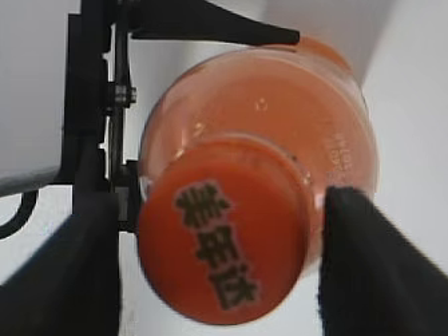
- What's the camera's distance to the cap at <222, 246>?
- 10.8 cm.
